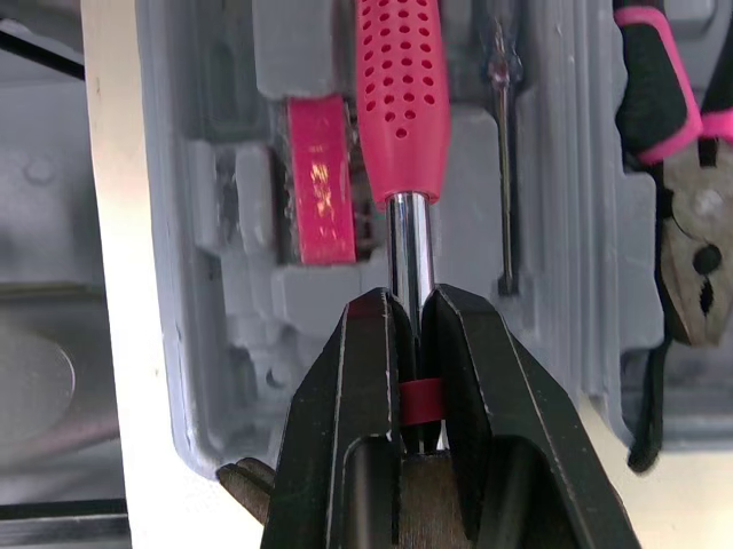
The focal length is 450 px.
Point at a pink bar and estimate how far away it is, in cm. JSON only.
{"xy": [318, 153], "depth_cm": 12.4}
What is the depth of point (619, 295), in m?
0.128
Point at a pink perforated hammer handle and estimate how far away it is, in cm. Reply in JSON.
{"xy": [401, 56], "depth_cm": 9.8}
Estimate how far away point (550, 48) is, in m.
0.122
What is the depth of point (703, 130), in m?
0.125
